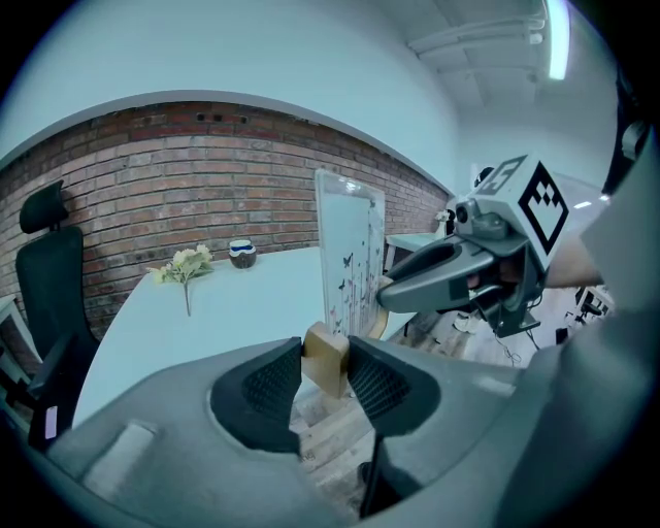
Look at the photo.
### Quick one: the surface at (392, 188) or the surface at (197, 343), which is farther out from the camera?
The surface at (392, 188).

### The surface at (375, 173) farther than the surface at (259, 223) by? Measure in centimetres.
34.1cm.

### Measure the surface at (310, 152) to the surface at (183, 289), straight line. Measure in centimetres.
85.0cm.

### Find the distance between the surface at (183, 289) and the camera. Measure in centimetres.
35.2cm.

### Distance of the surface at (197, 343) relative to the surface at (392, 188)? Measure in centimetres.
151.8cm.

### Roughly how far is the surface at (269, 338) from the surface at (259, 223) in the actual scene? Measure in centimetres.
61.9cm.

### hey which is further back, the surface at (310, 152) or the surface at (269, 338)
The surface at (310, 152).

